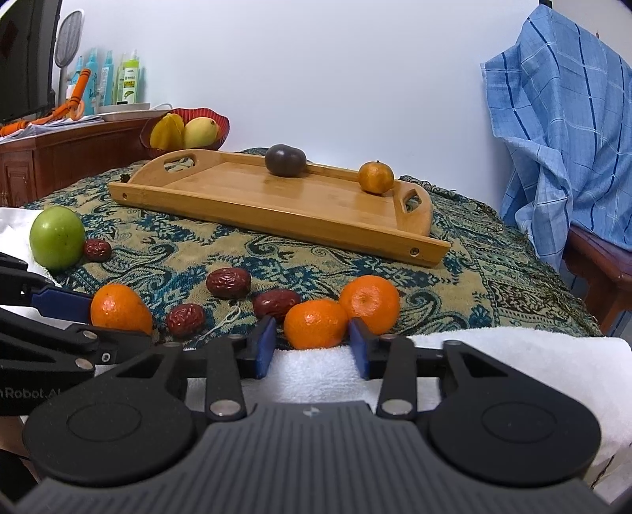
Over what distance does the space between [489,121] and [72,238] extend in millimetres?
891

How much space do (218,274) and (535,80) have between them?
2.726 ft

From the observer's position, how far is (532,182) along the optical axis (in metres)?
0.591

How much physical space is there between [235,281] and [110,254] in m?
0.126

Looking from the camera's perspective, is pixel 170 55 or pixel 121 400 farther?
pixel 170 55

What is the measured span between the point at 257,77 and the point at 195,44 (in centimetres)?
25.9

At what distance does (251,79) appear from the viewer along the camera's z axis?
2.373 feet

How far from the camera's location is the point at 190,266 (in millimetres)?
221

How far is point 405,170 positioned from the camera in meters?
0.751

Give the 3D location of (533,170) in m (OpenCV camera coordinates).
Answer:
(0.570, -0.213, 0.583)

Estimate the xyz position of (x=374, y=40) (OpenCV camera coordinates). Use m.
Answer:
(0.162, -0.558, 0.619)

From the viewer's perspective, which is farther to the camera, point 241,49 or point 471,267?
point 241,49

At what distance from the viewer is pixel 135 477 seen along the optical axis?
0.032 meters

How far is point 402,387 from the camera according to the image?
6.6 centimetres

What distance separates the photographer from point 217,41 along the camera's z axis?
2.242ft

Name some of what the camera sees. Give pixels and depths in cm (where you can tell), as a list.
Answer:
- bamboo tray (245, 202)
- cloth (494, 273): 27.2 cm
- bowl (221, 123)

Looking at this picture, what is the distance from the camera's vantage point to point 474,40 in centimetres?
55.1

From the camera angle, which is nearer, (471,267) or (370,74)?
(471,267)
